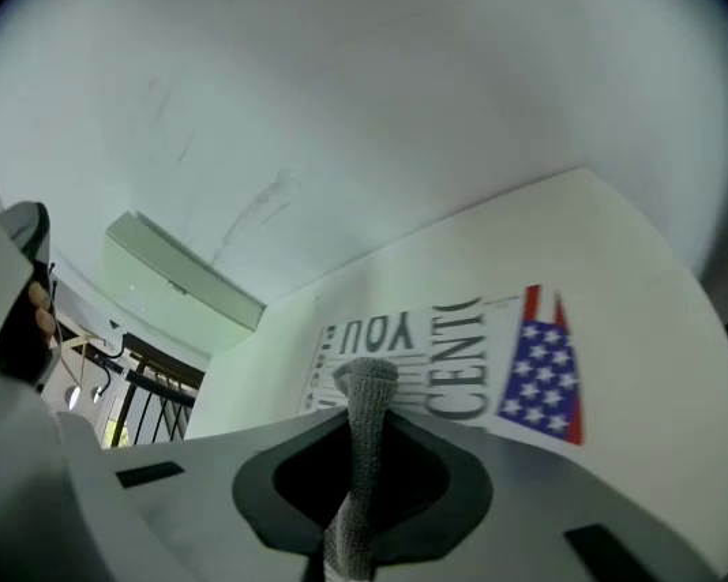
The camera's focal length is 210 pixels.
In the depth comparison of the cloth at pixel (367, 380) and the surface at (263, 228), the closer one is the cloth at pixel (367, 380).
